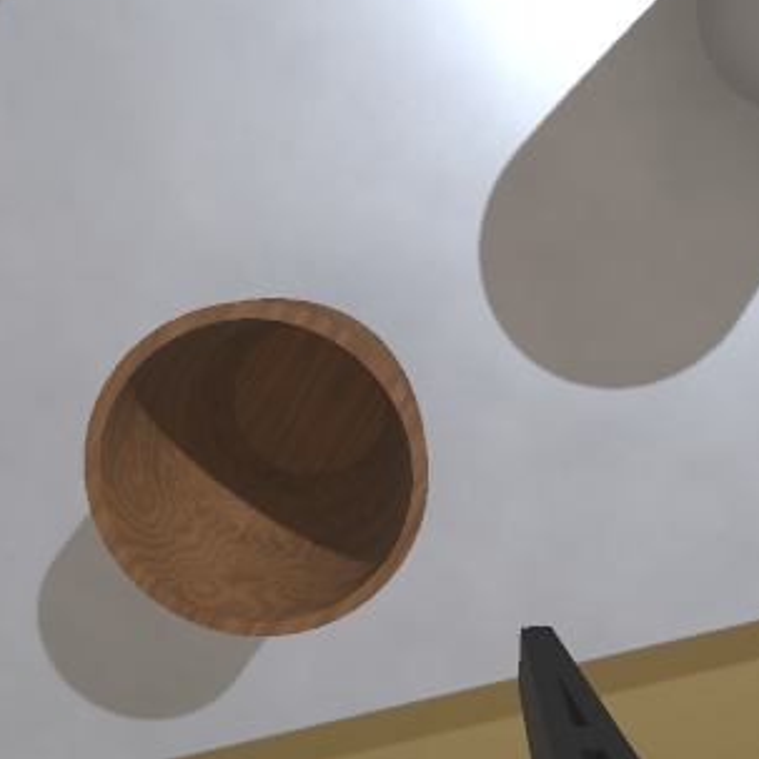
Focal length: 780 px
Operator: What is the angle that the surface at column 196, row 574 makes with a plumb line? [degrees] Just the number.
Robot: 1
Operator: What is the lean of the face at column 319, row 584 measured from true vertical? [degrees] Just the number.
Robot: 1
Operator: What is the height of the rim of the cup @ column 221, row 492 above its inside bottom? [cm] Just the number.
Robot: 9.2
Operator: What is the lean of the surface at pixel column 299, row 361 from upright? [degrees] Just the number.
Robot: 90
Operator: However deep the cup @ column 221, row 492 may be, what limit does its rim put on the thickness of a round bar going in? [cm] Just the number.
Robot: 6.4
